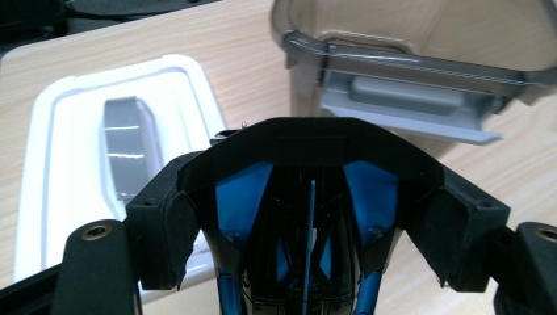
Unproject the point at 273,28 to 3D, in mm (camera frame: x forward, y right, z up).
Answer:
(157, -3, 71)

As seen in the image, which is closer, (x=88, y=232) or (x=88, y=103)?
(x=88, y=232)

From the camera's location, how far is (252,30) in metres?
0.365

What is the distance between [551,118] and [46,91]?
1.710ft

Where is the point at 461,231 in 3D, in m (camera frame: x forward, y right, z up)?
(0.069, 0.045, -0.018)

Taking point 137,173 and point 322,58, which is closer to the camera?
point 322,58

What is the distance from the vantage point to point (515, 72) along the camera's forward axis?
0.441ft

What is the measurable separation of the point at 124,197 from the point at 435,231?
0.206 m

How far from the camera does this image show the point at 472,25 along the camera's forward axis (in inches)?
10.69

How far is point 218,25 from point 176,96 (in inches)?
5.28

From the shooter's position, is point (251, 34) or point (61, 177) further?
point (251, 34)

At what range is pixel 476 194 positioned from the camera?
0.234ft

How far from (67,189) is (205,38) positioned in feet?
0.747

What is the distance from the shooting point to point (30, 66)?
323 mm

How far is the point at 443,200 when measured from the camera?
0.075 m

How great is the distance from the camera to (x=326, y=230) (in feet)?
0.266

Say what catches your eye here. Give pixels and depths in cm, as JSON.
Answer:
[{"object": "grey latch handle", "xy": [401, 99], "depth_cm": 14.9}]

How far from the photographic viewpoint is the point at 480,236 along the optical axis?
0.220 ft
